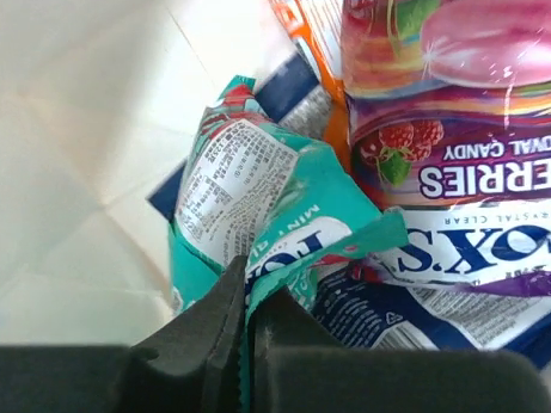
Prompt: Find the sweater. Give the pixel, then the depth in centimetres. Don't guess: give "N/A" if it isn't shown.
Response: N/A

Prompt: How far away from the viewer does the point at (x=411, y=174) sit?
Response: The camera is 17.3cm from the point at (x=411, y=174).

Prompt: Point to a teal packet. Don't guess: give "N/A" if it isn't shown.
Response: (x=253, y=190)

